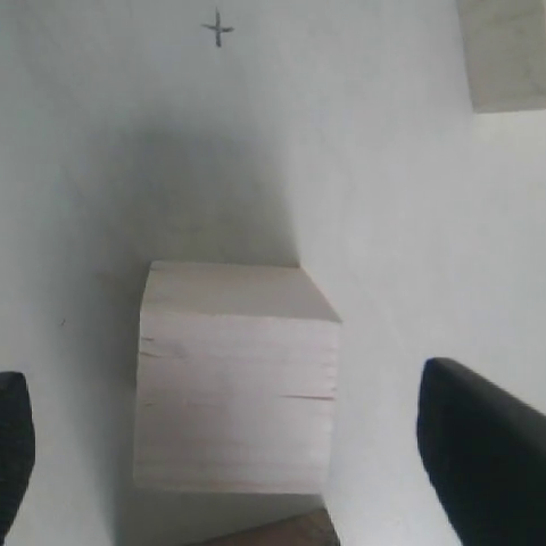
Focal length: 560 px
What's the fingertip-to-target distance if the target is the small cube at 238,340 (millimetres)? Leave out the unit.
20
